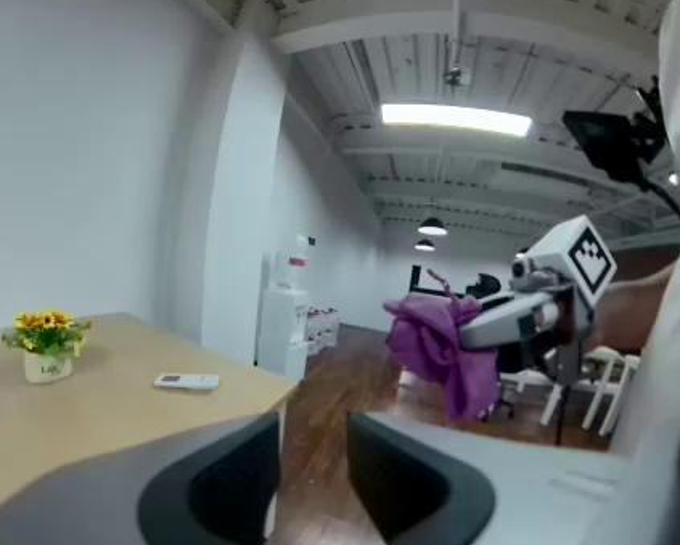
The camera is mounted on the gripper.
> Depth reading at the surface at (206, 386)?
47cm
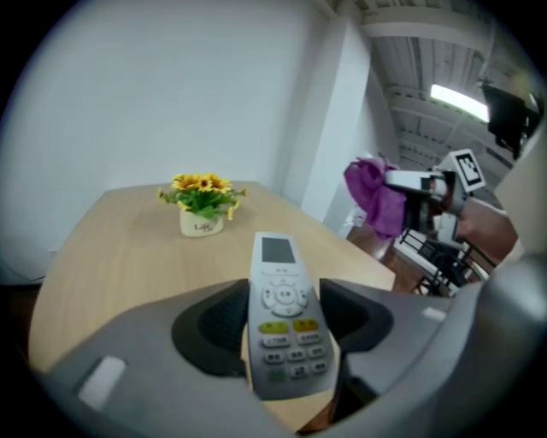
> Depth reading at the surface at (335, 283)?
8cm
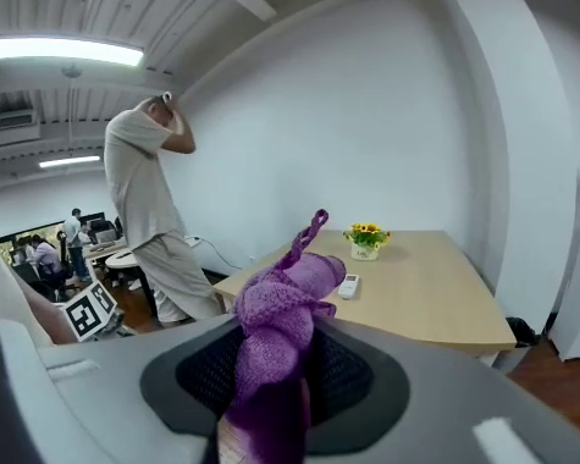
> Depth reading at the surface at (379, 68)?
93cm
